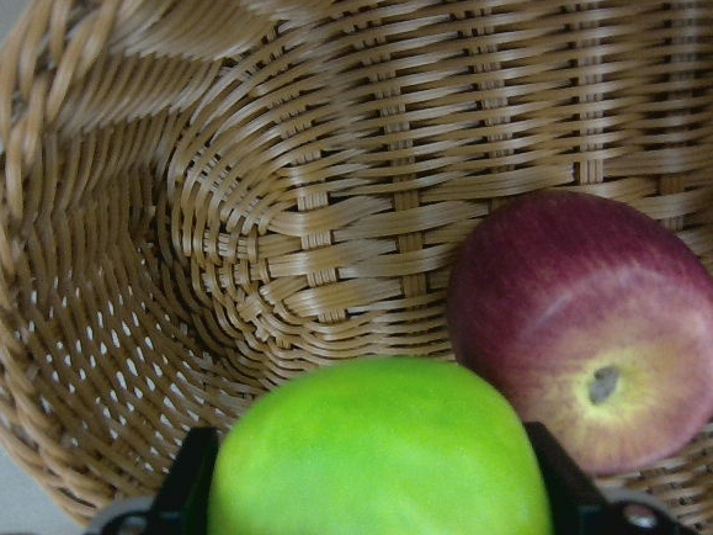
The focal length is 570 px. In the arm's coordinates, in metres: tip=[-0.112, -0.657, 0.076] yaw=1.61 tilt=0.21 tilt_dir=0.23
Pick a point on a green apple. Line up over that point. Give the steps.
Green apple: at (394, 445)
Spot straight below the gripper: (346, 344)
Offset right in the picture ≈ 0.003 m
Offset up in the picture ≈ 0.023 m, after correcting for the viewing angle (in raw pixels, the point is below the landing spot)
Picture right, in the arm's axes = (cos(yaw), sin(yaw)) = (cos(1.61), sin(1.61)) = (-0.039, 0.999)
Picture up, in the arm's axes = (-sin(yaw), cos(yaw)) = (-0.999, -0.039)
Move = offset right × picture right + offset up × picture up = 0.003 × (-0.039, 0.999) + 0.023 × (-0.999, -0.039) = (-0.023, 0.002) m
Goal = tip + move = (-0.112, -0.657) + (-0.023, 0.002) = (-0.135, -0.655) m
Length of the move = √((-0.023)² + 0.002²) = 0.023 m
Lined up to begin with (within 0.02 m)? 0.023 ≥ 0.02, so no
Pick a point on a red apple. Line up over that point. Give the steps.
Red apple: at (580, 303)
Spot straight below the gripper: (346, 344)
Offset right in the picture ≈ 0.054 m
Offset up in the picture ≈ 0.043 m
Picture right, in the arm's axes = (cos(yaw), sin(yaw)) = (cos(1.61), sin(1.61)) = (-0.039, 0.999)
Picture up, in the arm's axes = (-sin(yaw), cos(yaw)) = (-0.999, -0.039)
Move = offset right × picture right + offset up × picture up = 0.054 × (-0.039, 0.999) + 0.043 × (-0.999, -0.039) = (-0.045, 0.052) m
Goal = tip + move = (-0.112, -0.657) + (-0.045, 0.052) = (-0.157, -0.605) m
Length of the move = √((-0.045)² + 0.052²) = 0.069 m
Lined up to begin with (within 0.02 m)? 0.069 ≥ 0.02, so no
